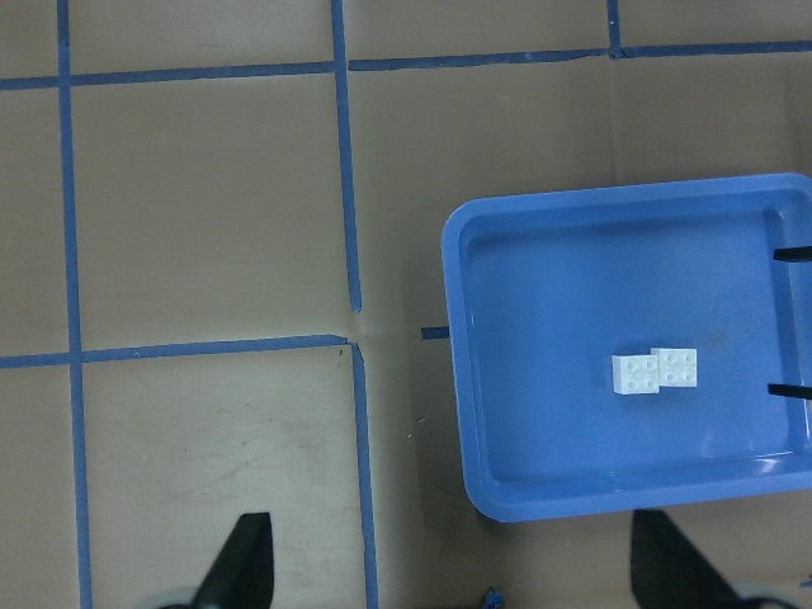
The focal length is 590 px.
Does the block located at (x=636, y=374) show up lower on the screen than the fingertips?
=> Nope
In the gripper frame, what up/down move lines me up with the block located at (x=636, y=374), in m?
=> 0.04 metres down
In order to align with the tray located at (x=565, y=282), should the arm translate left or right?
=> Right
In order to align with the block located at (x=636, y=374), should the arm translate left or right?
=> Right
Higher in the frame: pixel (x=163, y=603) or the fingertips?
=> The fingertips
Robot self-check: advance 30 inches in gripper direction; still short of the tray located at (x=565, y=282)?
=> Nope
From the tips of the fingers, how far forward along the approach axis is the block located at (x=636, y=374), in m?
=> 0.33 metres
